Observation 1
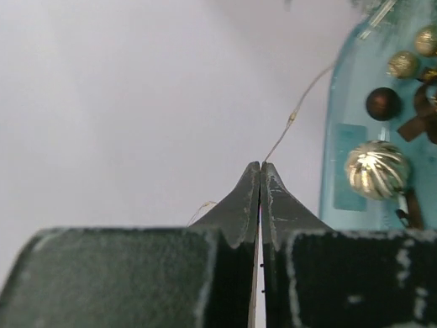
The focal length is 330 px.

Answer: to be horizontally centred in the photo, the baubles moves left.
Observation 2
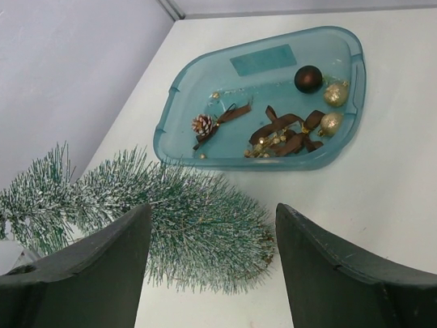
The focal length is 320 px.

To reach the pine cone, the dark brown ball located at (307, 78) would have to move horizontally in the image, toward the left.
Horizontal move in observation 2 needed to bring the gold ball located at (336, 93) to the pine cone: left.
